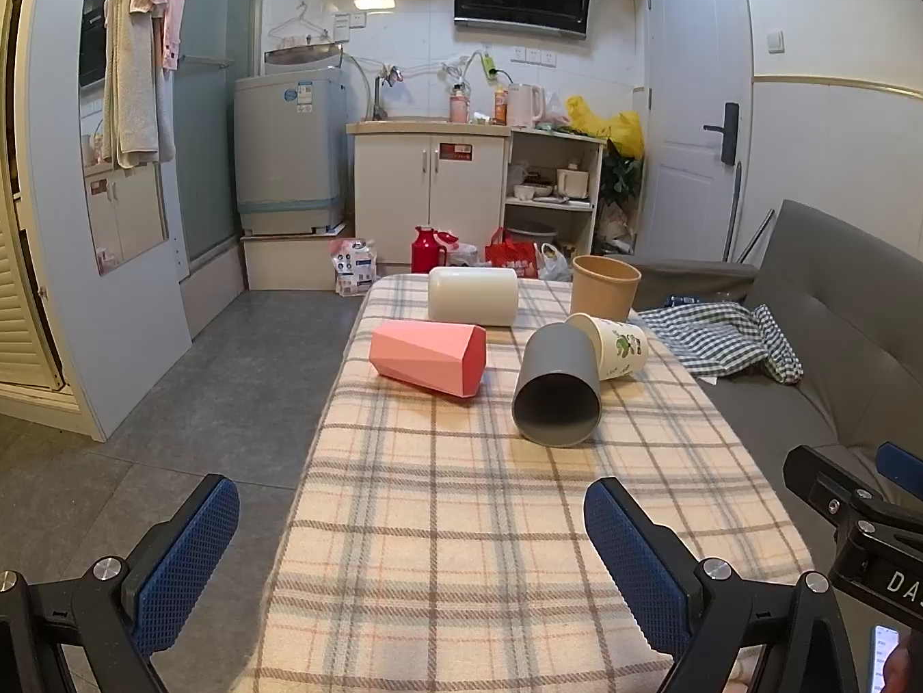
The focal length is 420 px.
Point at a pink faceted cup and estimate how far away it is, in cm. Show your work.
Pixel: (429, 359)
Opposite edges: (425, 388), (431, 322)
Span in pixels = sqrt((431 - 425)**2 + (388 - 322)**2) = 66 px
True span ~ 5.8 cm
Distance = focal length * true span / span in pixels = 420 * 5.8 / 66 = 36.9 cm
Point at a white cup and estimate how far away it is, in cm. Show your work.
Pixel: (472, 296)
Opposite edges: (428, 293), (518, 298)
Span in pixels = sqrt((518 - 428)**2 + (298 - 293)**2) = 90 px
True span ~ 10.5 cm
Distance = focal length * true span / span in pixels = 420 * 10.5 / 90 = 49.0 cm
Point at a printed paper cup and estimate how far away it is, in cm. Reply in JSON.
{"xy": [614, 344], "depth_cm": 36.3}
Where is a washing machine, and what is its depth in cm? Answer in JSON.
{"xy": [289, 152], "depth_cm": 167.6}
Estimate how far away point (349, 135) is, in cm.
187.7
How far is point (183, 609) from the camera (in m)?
0.070
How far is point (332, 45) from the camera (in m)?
1.741
